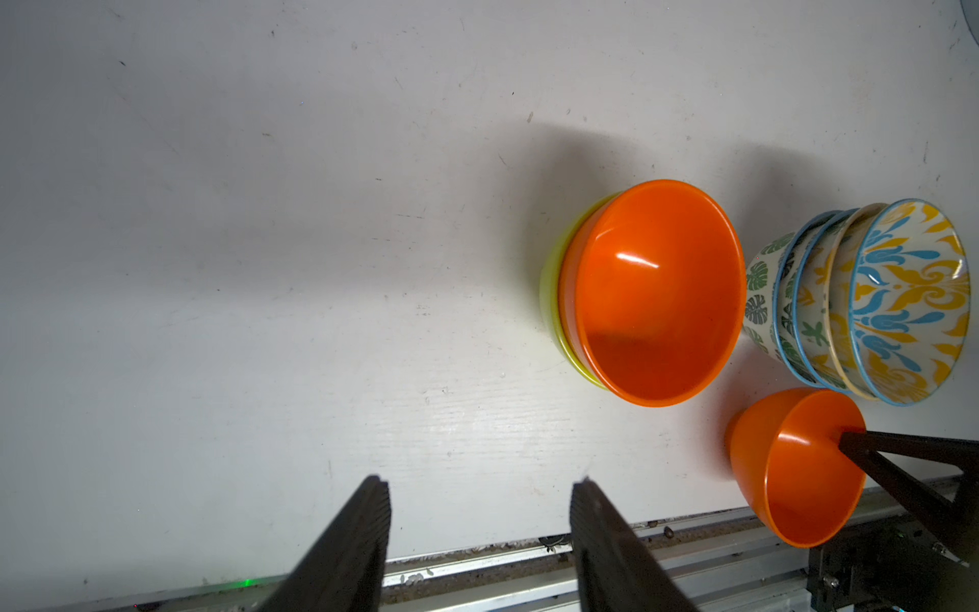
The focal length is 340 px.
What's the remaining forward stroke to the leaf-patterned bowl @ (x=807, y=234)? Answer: That'd be 17.0 centimetres.
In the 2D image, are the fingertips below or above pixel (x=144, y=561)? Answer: In the 2D image, the fingertips are above pixel (x=144, y=561).
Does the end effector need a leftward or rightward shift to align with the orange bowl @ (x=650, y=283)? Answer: My answer: right.
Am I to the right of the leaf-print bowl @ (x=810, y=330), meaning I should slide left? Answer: no
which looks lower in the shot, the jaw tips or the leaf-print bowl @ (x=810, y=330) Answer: In the shot, the jaw tips appear lower than the leaf-print bowl @ (x=810, y=330).
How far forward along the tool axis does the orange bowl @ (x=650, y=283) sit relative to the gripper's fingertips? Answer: About 14.4 centimetres, forward only.
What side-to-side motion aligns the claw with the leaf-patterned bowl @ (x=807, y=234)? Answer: Best guess: 22.6 centimetres to the right.
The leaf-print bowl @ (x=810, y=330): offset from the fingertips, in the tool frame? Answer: Go 21.5 centimetres to the right, 3.0 centimetres down and 12.9 centimetres forward.
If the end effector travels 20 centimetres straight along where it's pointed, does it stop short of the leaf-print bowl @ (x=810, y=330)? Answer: no
